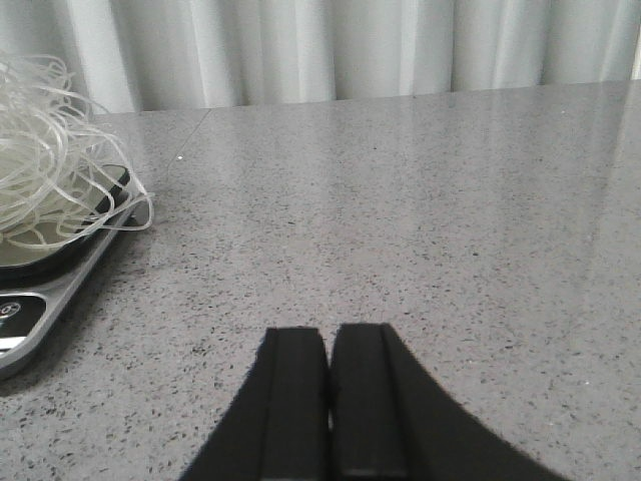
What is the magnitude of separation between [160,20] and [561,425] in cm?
65.2

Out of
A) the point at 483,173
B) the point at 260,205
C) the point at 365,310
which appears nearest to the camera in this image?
the point at 365,310

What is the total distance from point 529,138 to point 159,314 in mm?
392

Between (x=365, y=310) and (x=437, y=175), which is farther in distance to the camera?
(x=437, y=175)

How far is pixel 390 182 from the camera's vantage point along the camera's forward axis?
0.41 meters

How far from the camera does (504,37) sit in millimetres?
657

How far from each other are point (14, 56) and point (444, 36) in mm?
561

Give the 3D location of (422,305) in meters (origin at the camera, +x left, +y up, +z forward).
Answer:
(-0.056, -0.041, 0.263)

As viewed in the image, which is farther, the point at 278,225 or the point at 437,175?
the point at 437,175

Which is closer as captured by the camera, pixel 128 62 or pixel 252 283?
pixel 252 283

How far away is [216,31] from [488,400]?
583 mm

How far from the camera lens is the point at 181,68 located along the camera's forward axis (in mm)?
680

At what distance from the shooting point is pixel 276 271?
0.988 ft

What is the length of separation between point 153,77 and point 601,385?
0.65 meters

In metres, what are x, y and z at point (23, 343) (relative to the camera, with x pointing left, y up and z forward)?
(0.131, -0.051, 0.222)

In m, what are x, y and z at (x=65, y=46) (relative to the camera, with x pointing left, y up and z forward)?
(0.341, 0.247, 0.675)

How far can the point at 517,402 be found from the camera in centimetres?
20.3

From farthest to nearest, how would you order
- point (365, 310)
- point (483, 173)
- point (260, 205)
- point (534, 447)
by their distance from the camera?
point (483, 173), point (260, 205), point (365, 310), point (534, 447)

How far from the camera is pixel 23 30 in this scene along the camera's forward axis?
2.116 feet

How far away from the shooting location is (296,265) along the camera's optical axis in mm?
306

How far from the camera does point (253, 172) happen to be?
451 millimetres

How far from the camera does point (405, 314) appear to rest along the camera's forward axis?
10.12 inches

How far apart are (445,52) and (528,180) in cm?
33.5
